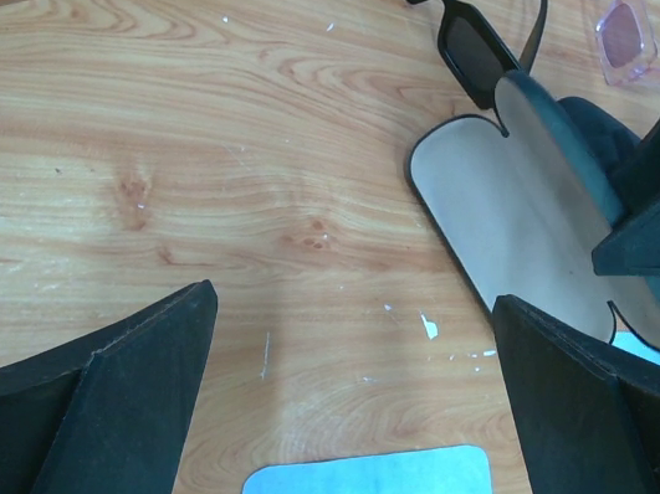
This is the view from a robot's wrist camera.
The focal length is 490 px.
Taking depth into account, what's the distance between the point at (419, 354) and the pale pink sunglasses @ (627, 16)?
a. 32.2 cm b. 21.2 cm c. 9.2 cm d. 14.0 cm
a. 32.2 cm
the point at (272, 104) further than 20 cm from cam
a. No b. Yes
b. Yes
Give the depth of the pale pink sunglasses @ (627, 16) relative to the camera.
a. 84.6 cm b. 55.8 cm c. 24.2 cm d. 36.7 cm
d. 36.7 cm
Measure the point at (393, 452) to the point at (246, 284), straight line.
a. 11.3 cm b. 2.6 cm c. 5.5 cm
a. 11.3 cm
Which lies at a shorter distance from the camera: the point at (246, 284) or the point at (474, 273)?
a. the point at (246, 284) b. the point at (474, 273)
a. the point at (246, 284)
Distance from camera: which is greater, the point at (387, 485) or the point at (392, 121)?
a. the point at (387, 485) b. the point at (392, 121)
b. the point at (392, 121)
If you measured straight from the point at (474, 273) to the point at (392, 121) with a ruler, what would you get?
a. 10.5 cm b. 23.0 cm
a. 10.5 cm
